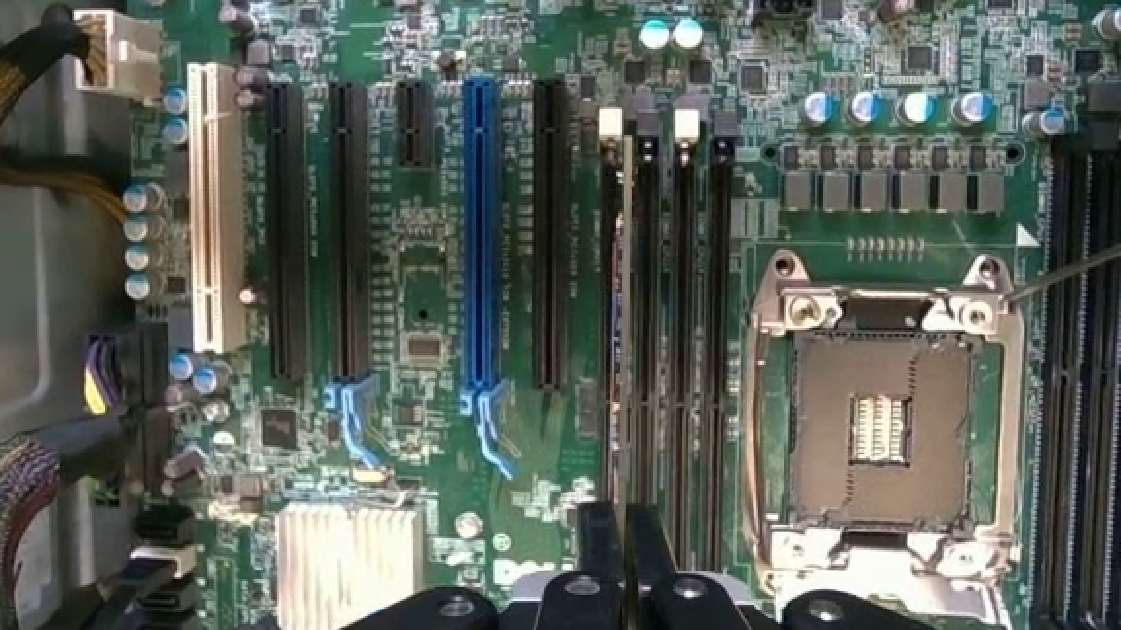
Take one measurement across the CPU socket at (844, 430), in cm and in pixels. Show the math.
Physical size ~ 7.8 cm
Opposite edges: (744, 426), (1018, 439)
Size in pixels = sqrt((1018 - 744)**2 + (439 - 426)**2) = 274 px
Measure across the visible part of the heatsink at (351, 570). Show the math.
Physical size ~ 4.5 cm
Opposite edges: (277, 570), (424, 570)
Size in pixels = 424 - 277 = 147 px
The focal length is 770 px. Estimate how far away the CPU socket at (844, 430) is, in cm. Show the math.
Distance from the camera = focal length * physical size / size in pixels = 770 * 7.8 / 274 = 21.9 cm
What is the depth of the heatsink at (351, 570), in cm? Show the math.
Distance from the camera = focal length * physical size / size in pixels = 770 * 4.5 / 147 = 23.6 cm
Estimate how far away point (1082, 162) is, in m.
0.21
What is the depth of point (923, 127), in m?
0.22
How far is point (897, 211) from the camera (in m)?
0.22
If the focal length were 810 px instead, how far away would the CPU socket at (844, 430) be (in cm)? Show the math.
Distance from the camera = focal length * physical size / size in pixels = 810 * 7.8 / 274 = 23.1 cm
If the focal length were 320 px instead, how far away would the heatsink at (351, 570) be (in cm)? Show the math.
Distance from the camera = focal length * physical size / size in pixels = 320 * 4.5 / 147 = 9.8 cm
